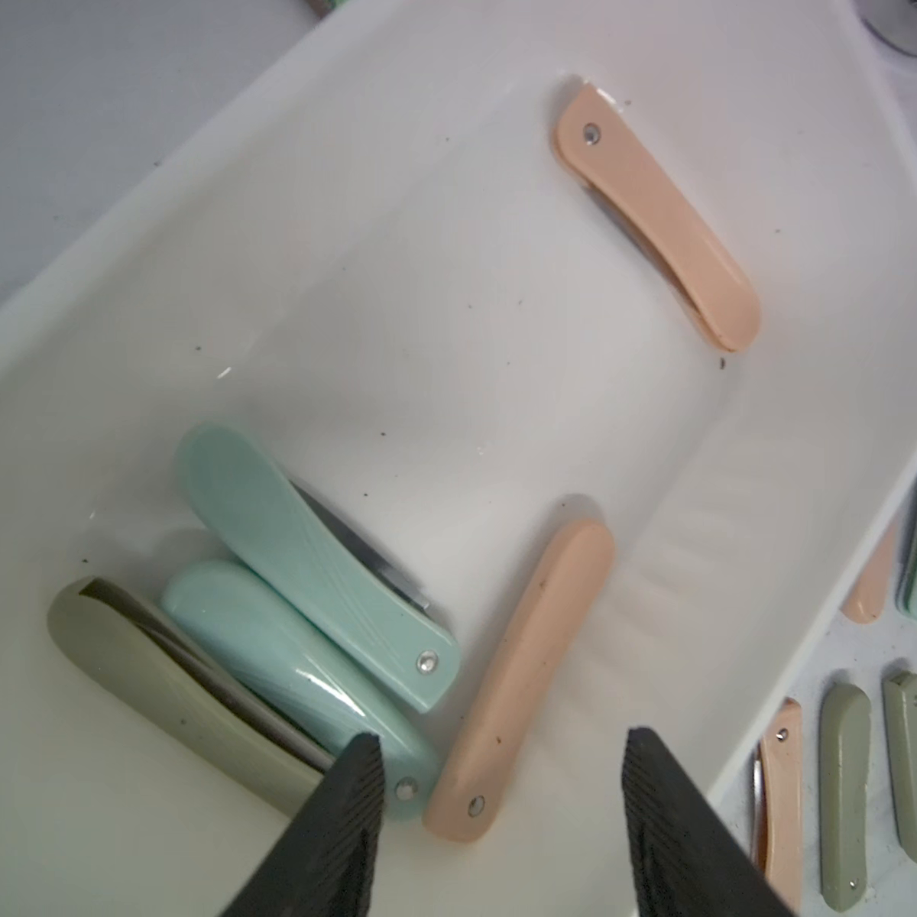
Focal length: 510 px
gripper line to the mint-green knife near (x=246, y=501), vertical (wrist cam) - Up by 19 millimetres
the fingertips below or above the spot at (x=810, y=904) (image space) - Above
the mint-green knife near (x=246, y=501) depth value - 133 millimetres
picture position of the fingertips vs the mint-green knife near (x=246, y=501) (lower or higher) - Lower
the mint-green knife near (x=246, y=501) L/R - Left
